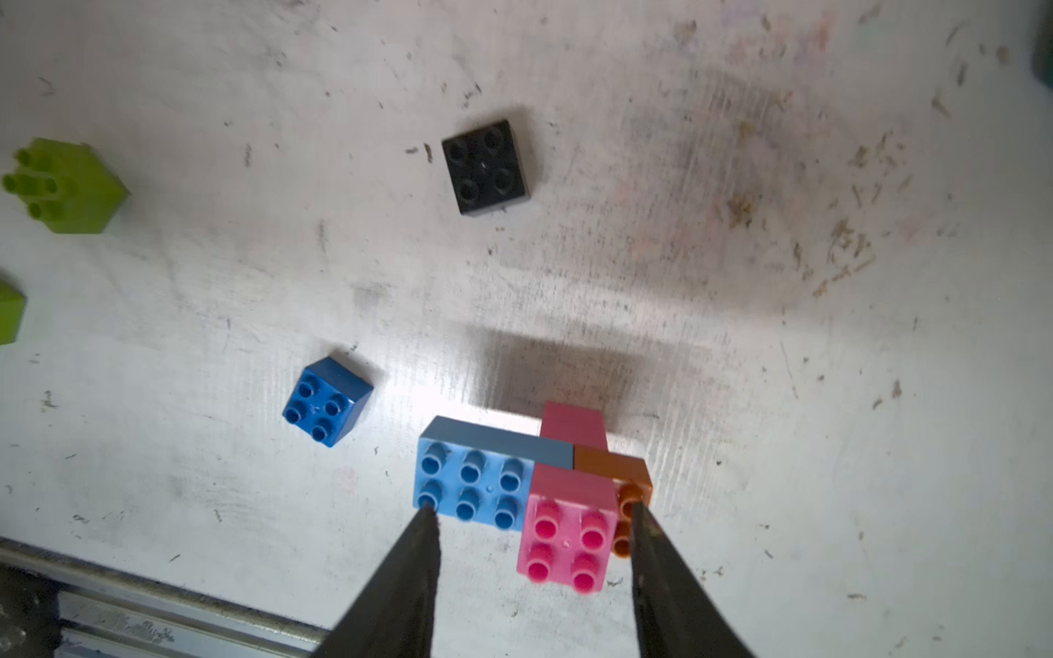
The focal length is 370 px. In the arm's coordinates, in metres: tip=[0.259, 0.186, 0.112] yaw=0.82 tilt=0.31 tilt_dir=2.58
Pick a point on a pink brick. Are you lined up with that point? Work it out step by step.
Pink brick: pixel (572, 505)
Where the gripper would land: (550, 386)
Offset right in the image: about 0.010 m
Offset up in the image: about -0.012 m
Image right, in the arm's axes = (cos(yaw), sin(yaw)) = (cos(0.82), sin(0.82)) = (0.682, 0.731)
Image up, in the arm's axes = (-sin(yaw), cos(yaw)) = (-0.731, 0.682)
Move = offset right * image right + offset up * image up = 0.010 * (0.682, 0.731) + (-0.012) * (-0.731, 0.682) = (0.016, -0.001) m
Goal = tip + move = (0.259, 0.186) + (0.016, -0.001) = (0.275, 0.185) m
Length of the move = sqrt(0.016^2 + (-0.001)^2) = 0.016 m
Lined up (within 0.02 m)? 0.016 < 0.02, so yes
